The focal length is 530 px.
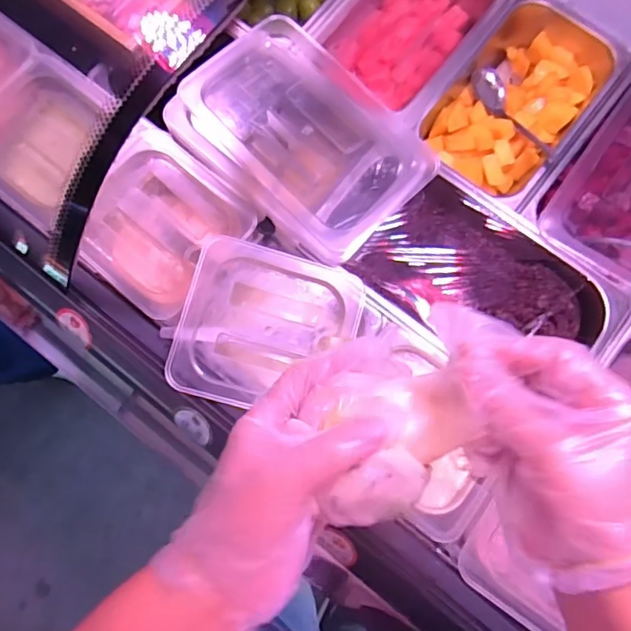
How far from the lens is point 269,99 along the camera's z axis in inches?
23.18

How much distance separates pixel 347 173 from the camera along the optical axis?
0.591m

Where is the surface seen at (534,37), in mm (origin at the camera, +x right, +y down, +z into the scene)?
(272, -347, 657)

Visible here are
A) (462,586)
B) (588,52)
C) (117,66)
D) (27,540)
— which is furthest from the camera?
(27,540)

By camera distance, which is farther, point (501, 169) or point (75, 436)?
point (75, 436)

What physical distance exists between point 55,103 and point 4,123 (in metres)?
0.063

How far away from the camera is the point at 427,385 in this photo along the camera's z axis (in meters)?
0.293

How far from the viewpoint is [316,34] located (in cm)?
61.9

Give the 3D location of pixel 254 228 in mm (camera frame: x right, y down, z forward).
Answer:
(-67, -95, 577)

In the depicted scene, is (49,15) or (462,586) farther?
(49,15)

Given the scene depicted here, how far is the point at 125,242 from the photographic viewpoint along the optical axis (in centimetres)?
62.8

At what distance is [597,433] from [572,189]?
16.59 inches

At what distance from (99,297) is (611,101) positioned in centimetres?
60.8

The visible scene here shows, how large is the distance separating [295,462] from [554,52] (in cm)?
63.9

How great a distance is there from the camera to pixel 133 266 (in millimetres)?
643

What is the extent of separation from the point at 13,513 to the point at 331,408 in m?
1.355

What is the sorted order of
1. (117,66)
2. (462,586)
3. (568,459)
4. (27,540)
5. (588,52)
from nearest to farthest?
(568,459) < (462,586) < (117,66) < (588,52) < (27,540)

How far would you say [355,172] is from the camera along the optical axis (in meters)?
0.590

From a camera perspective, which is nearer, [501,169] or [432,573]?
[432,573]

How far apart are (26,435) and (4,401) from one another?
0.102 metres

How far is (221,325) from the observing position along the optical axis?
1.763 ft

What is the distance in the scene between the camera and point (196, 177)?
23.24 inches

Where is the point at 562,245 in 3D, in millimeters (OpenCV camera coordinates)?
(268, -76, 577)
